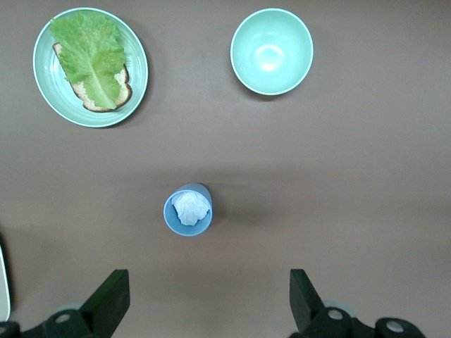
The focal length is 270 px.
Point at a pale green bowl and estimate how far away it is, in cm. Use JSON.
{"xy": [272, 51], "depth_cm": 48.1}
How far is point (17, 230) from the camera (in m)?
0.56
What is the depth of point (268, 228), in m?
0.56
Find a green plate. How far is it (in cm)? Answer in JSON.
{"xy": [48, 91], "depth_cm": 48.6}
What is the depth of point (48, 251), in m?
0.57
